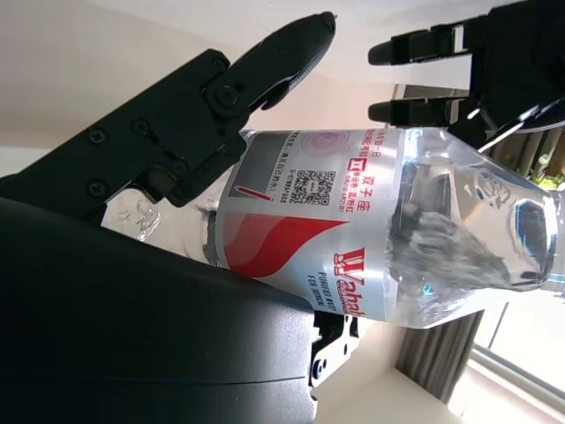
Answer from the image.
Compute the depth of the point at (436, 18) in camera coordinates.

11.0 in

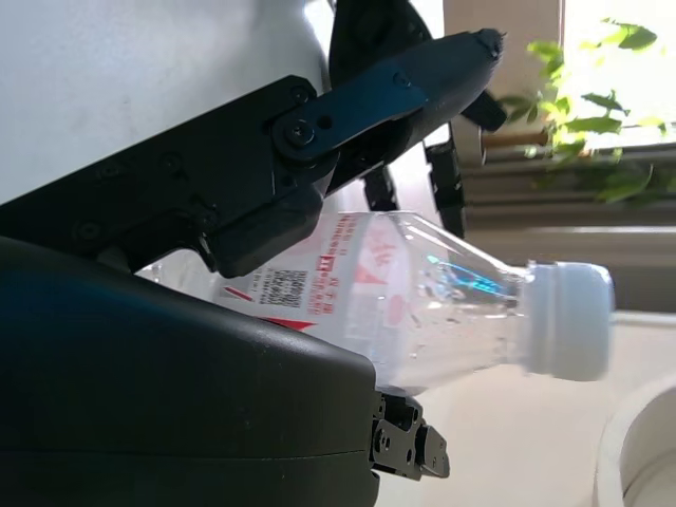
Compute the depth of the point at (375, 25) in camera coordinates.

9.7 in

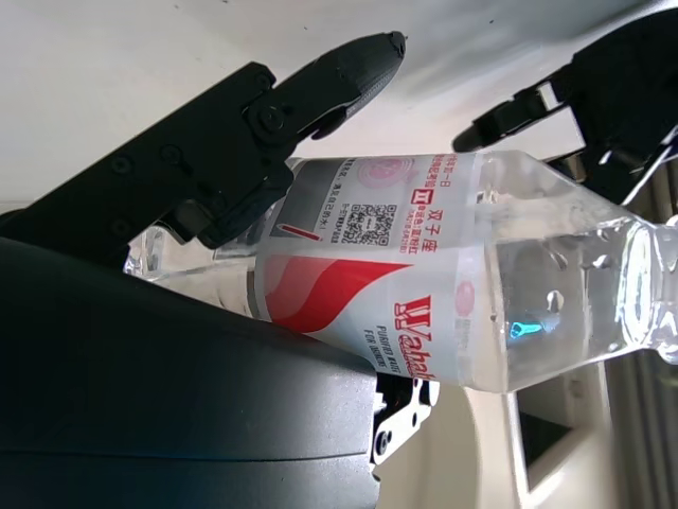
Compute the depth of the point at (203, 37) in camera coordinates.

7.8 in

